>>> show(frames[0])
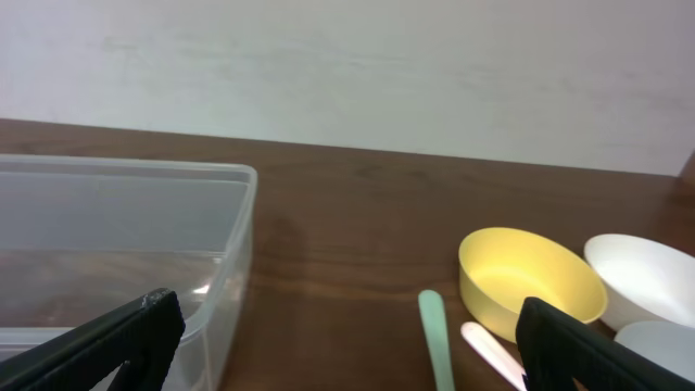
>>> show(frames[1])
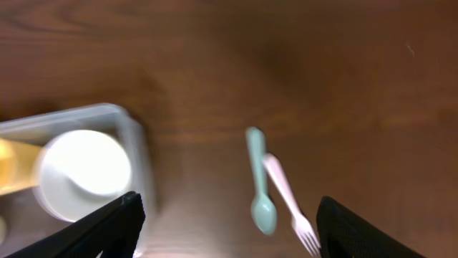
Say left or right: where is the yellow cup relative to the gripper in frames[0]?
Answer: Right
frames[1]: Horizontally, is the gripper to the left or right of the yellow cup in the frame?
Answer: Right
